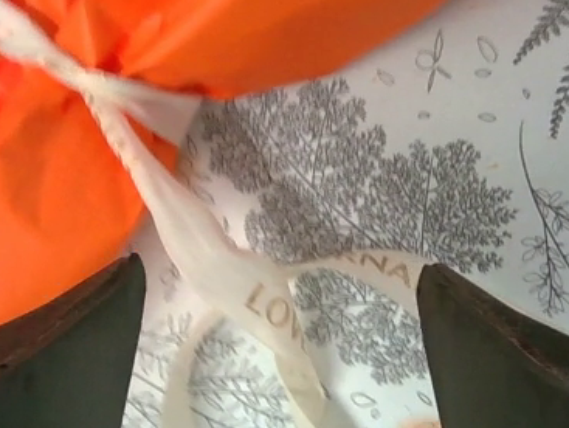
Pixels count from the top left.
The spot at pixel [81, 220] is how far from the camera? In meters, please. 0.201
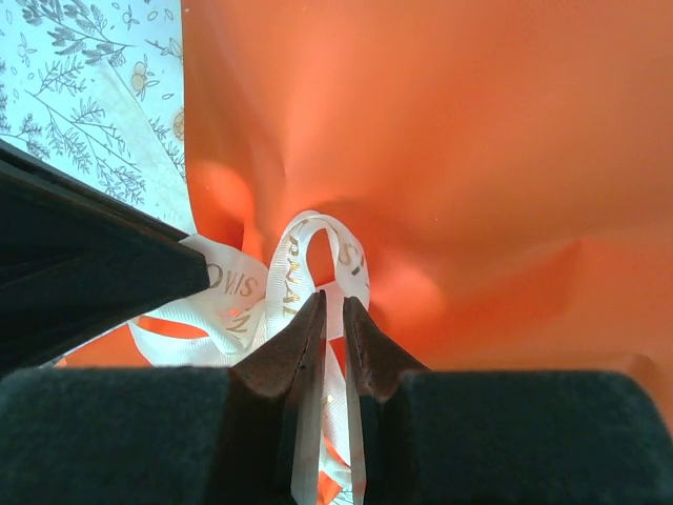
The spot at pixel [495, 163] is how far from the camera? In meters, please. 0.147
